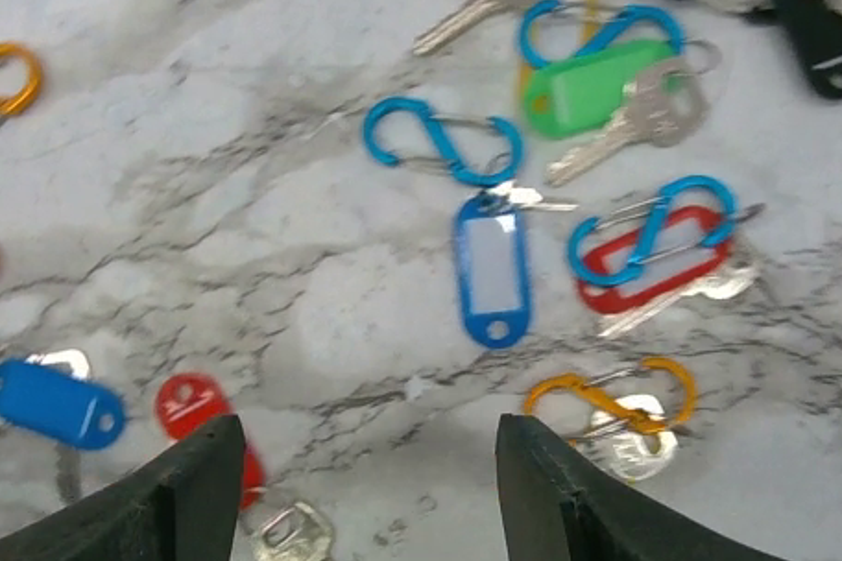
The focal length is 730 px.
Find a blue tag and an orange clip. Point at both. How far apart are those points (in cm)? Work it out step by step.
Blue tag: pixel (39, 399), depth ≈ 24.1 cm
Orange clip: pixel (2, 106), depth ≈ 24.7 cm
Difference across the image ≈ 10.2 cm
Depth difference = 24.7 - 24.1 = 0.6 cm
Straight-line distance = sqrt(difference across the image^2 + depth difference^2) = sqrt(10.2^2 + 0.6^2) = 10.2 cm
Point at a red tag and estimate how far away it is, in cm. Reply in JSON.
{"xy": [191, 399], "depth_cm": 23.8}
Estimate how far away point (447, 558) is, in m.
0.230
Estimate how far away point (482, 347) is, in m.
0.231
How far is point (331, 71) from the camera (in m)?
0.239
